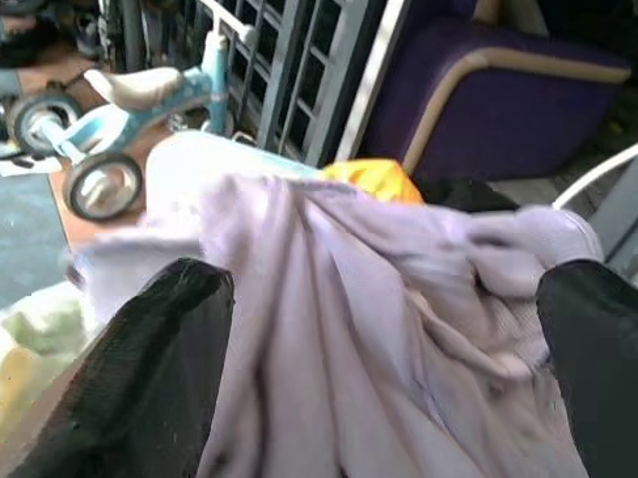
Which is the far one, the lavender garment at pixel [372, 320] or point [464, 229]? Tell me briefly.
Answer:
Point [464, 229] sits farther back.
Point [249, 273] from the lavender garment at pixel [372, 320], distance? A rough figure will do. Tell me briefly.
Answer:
Around 5 cm, point to point.
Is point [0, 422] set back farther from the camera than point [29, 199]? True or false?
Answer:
false
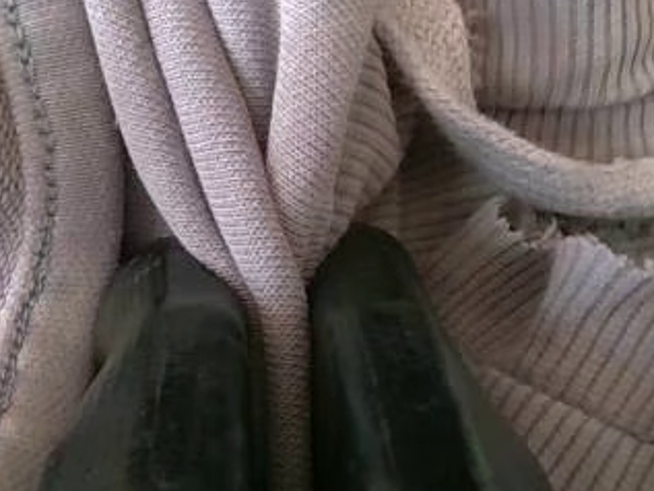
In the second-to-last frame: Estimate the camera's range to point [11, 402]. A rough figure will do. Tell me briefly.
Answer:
Maybe 24 cm.
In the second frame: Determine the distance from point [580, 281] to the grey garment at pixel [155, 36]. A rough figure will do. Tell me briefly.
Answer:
Looks like 5 cm.
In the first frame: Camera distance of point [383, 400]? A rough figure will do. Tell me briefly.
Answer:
About 20 cm.
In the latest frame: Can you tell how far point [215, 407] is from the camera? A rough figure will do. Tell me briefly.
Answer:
Point [215, 407] sits about 6 cm away.
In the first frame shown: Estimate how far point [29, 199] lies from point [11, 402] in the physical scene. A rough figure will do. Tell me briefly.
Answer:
Roughly 110 cm.
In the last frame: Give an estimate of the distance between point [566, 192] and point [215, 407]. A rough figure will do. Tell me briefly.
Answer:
Best guess: 5 cm.
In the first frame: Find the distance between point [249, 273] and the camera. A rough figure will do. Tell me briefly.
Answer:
Looks like 21 cm.
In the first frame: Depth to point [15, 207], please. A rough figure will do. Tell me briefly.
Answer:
About 118 cm from the camera.
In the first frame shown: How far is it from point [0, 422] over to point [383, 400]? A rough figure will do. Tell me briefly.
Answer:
About 17 cm, straight-line.
